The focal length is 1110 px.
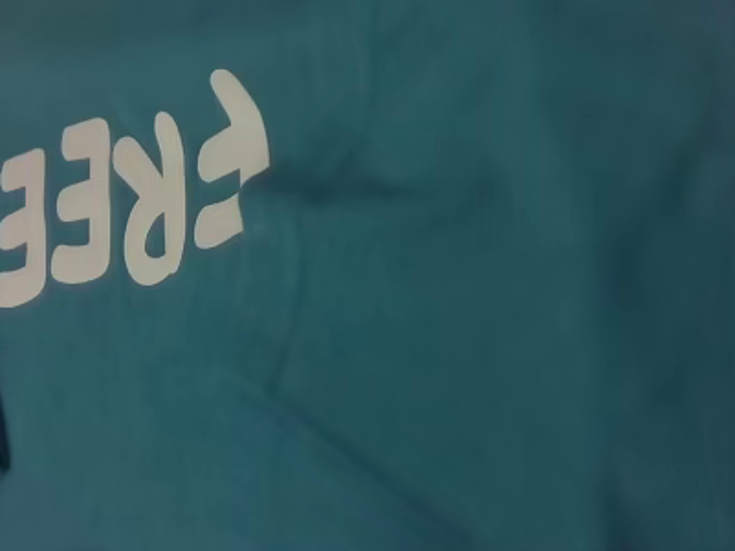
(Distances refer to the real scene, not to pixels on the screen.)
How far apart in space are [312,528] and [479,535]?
5.2 cm

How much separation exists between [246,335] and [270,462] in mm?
36

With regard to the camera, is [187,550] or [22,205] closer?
[187,550]

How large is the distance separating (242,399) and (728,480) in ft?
0.460

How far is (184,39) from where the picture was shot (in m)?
0.336

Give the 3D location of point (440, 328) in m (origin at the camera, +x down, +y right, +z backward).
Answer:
(0.012, 0.017, -0.253)

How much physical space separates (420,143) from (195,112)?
0.093 m

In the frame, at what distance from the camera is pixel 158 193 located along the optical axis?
33.9 cm

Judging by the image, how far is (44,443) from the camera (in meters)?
0.370

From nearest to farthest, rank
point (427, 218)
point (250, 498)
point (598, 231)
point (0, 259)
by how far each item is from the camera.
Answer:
point (598, 231) < point (427, 218) < point (250, 498) < point (0, 259)

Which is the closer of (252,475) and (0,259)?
(252,475)

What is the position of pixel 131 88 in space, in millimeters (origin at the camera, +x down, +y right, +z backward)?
(-59, -75, -354)

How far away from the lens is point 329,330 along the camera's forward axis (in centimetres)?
27.9

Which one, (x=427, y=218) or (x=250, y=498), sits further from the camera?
(x=250, y=498)

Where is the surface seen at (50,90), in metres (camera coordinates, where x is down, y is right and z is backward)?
(-0.064, -0.110, -0.388)

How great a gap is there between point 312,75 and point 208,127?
0.046 meters

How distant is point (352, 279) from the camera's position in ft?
0.903

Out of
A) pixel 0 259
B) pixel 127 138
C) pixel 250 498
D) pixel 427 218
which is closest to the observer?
pixel 427 218

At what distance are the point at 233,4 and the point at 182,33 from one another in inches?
0.96

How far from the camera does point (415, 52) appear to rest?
0.873 feet

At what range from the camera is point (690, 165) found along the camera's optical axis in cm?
21.3

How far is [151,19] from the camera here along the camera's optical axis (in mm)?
349

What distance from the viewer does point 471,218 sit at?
0.820 feet
